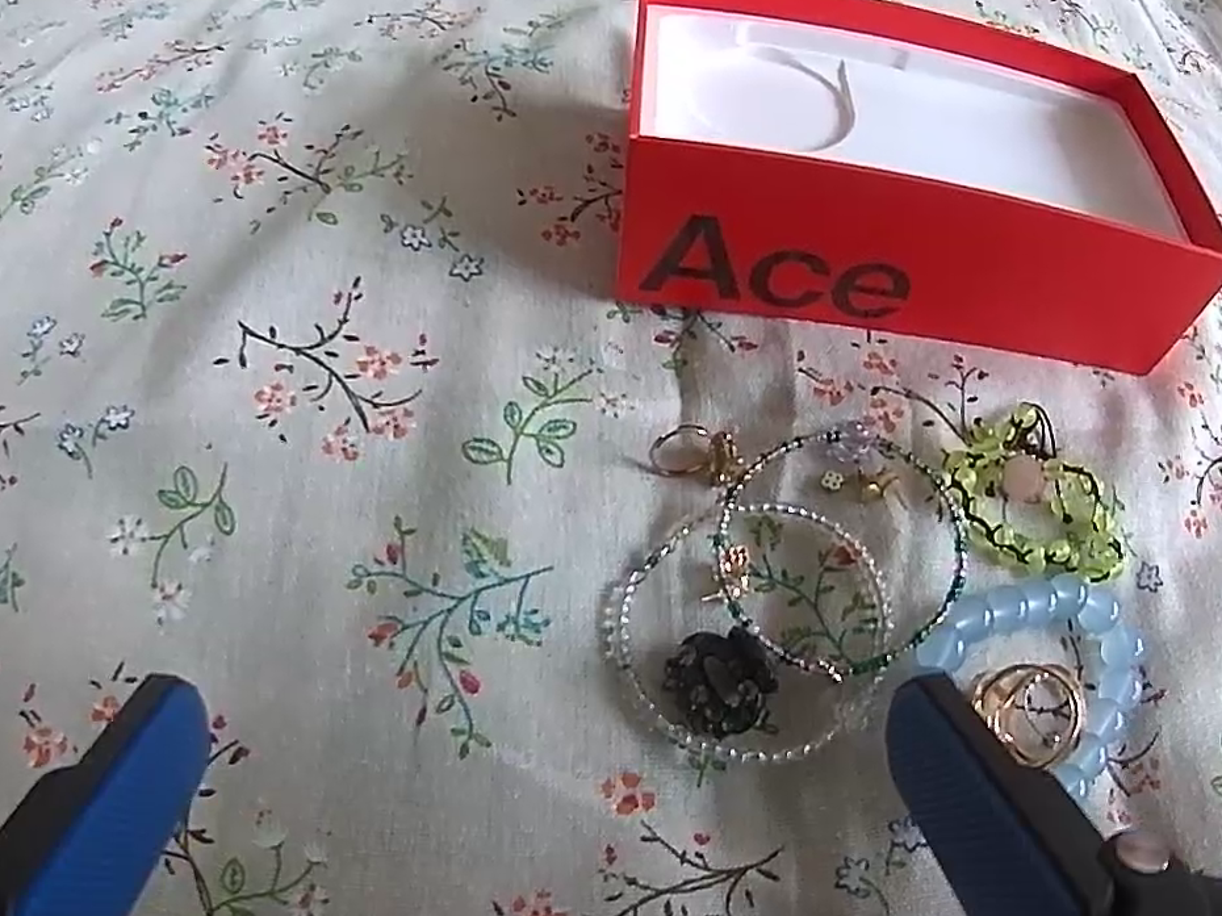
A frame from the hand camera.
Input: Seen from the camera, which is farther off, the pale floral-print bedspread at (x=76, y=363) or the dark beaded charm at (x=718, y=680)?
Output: the pale floral-print bedspread
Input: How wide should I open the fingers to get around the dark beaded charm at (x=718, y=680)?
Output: approximately 2.3 centimetres
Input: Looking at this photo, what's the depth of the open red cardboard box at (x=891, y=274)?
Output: approximately 19.2 centimetres
